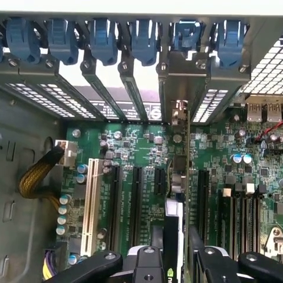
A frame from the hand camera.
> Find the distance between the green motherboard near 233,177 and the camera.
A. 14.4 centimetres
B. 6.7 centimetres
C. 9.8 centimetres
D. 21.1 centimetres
D. 21.1 centimetres
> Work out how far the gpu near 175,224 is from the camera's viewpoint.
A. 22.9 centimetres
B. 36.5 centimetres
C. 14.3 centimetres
C. 14.3 centimetres
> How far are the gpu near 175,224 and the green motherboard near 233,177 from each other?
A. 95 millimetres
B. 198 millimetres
A. 95 millimetres
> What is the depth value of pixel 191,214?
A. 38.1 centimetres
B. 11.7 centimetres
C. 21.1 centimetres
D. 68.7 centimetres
C. 21.1 centimetres
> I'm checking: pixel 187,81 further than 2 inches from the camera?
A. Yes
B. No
A. Yes
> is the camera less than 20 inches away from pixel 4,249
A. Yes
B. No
A. Yes
